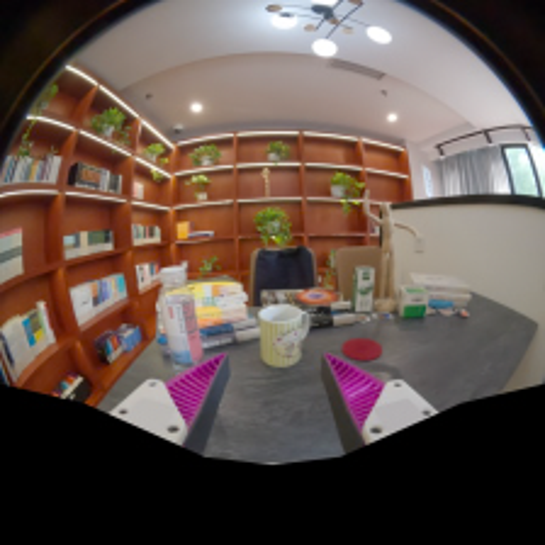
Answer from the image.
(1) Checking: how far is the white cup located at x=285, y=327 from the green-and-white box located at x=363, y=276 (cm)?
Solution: Somewhere around 26.7 centimetres.
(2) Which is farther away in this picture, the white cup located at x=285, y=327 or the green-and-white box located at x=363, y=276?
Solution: The green-and-white box is further.
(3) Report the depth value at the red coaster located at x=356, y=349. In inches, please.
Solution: Its depth is about 16.3 inches.
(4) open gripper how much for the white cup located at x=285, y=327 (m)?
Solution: 0.080 metres wide.
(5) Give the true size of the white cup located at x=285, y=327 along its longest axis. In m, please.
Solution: About 0.120 metres.
